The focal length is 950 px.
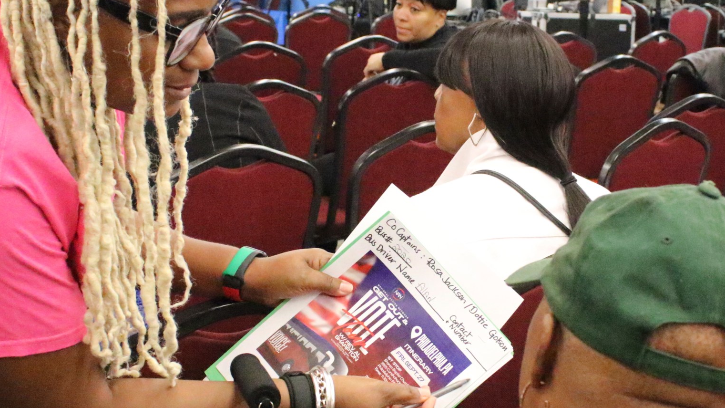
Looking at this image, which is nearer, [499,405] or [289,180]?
[499,405]

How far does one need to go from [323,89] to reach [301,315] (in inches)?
148

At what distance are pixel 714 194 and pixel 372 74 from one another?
13.0ft

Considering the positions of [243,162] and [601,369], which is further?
[243,162]

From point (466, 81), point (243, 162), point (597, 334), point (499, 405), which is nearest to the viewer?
point (597, 334)

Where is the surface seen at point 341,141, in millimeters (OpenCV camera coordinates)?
(-75, -229, 3489)

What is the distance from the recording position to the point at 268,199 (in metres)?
2.41

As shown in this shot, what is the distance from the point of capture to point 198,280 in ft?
4.29

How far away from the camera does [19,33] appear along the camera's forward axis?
966mm

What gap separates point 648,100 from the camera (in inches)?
160

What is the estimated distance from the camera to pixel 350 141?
3543 millimetres

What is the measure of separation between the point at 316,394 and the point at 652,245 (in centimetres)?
45

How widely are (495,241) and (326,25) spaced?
5.55 m

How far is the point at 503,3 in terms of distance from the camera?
9.93 metres

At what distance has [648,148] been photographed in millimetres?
2642

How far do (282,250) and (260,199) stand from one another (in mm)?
197

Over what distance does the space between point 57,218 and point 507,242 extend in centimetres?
84

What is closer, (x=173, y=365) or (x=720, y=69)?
(x=173, y=365)

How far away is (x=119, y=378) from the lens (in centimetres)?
104

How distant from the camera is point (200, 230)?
2.31 m

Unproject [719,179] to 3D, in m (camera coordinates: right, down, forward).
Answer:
(1.27, -0.09, 3.32)

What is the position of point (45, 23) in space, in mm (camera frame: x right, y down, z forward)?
(-314, -178, 962)

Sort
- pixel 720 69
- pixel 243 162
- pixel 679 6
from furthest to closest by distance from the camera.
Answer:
pixel 679 6 > pixel 720 69 > pixel 243 162
